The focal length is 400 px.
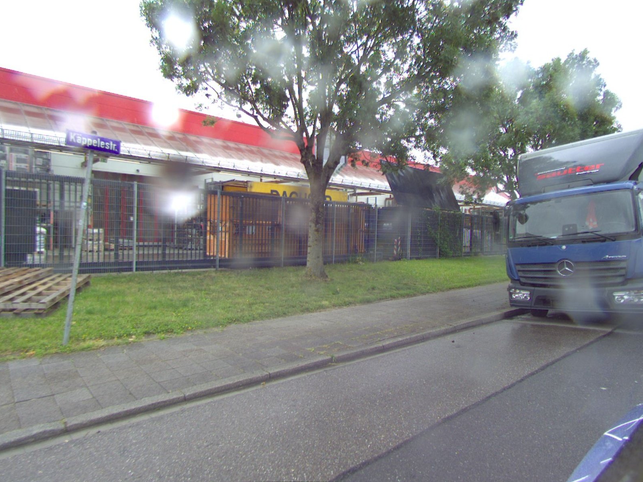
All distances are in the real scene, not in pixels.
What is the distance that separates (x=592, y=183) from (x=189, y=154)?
23.2 m

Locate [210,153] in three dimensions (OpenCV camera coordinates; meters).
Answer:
(-7.79, -5.88, 27.44)

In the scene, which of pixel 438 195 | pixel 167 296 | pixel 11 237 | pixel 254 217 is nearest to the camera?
pixel 167 296

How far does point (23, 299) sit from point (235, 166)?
59.2 feet

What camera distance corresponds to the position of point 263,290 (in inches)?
364

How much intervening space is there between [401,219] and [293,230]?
5.90 metres

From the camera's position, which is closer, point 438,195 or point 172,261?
point 172,261

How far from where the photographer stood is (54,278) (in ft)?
28.3

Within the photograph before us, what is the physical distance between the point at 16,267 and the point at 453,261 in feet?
54.3

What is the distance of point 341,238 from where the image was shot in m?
16.7

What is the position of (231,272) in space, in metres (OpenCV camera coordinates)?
(-2.74, 0.91, 11.92)

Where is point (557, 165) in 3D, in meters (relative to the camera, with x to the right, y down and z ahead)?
(4.70, -1.45, 8.31)

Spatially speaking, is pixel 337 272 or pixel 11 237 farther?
pixel 337 272

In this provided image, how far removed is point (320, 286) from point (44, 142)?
50.1 feet

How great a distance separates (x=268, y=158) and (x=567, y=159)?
1013 inches

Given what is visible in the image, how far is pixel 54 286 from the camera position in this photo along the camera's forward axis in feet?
23.2

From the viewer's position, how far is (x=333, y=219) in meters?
15.6

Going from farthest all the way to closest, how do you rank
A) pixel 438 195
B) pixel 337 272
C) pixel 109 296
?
pixel 438 195 > pixel 337 272 > pixel 109 296

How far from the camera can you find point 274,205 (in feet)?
45.3

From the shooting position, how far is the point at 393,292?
33.4 feet

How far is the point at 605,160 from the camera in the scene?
770 cm

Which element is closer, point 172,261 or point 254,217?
point 172,261

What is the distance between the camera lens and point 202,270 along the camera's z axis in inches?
483
